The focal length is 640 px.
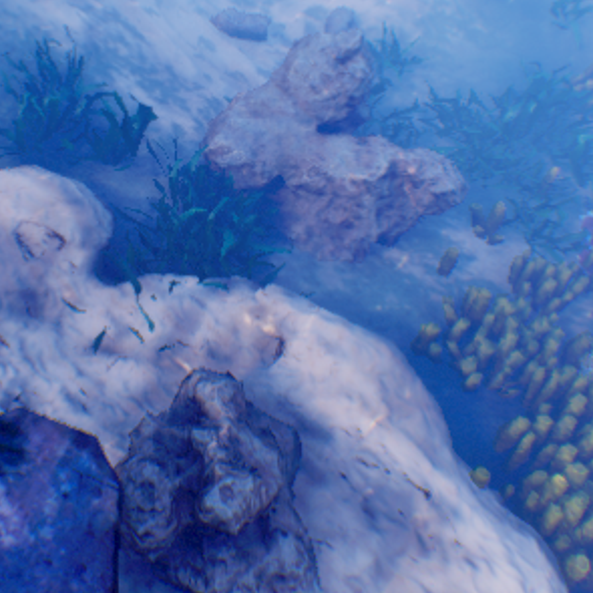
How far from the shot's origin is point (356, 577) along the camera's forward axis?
5082 mm

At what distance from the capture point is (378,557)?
5256mm

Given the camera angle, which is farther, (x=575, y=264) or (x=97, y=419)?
(x=575, y=264)

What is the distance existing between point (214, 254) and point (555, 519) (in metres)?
3.88

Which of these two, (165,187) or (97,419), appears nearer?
(97,419)

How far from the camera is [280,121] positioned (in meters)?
8.37

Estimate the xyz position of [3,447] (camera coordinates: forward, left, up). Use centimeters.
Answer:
(341, 156, -77)

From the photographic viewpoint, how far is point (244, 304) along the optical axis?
6699 millimetres

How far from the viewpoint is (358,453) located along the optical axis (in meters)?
5.77

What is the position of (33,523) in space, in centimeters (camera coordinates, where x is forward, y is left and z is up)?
(326, 130, -108)

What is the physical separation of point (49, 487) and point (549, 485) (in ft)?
14.2

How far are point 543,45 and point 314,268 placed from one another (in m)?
8.72

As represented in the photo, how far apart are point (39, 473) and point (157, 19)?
30.4 ft

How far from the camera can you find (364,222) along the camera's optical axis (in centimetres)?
853

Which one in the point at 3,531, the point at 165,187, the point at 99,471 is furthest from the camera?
the point at 165,187

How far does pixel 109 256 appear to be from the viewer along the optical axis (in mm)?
6786

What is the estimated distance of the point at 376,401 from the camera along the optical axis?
5996mm

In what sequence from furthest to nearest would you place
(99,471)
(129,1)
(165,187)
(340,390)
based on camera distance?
(129,1) → (165,187) → (340,390) → (99,471)

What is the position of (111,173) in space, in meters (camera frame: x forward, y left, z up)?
(7.86, 2.38, 1.57)

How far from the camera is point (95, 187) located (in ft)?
25.0

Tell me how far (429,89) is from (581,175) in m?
2.97

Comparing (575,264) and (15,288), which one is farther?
(575,264)

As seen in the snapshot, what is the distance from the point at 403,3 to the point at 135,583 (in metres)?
12.2
